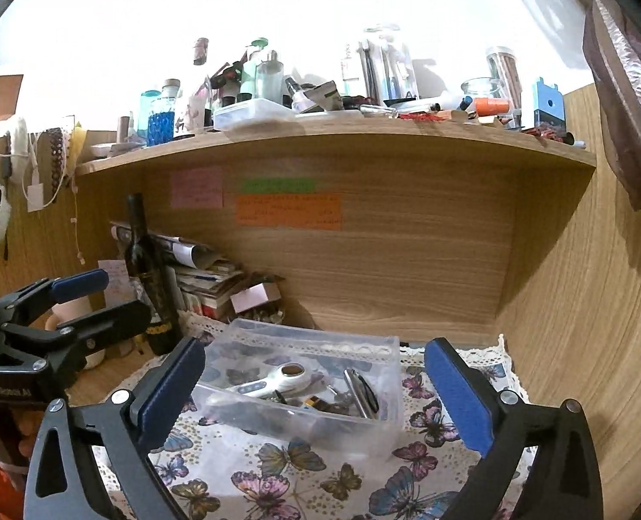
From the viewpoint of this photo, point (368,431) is 0.227 metres away.
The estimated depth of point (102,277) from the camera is 0.168 metres.
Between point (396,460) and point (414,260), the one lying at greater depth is point (414,260).
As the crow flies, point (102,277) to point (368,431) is 0.287 metres.
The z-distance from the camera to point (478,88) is 0.253 metres.
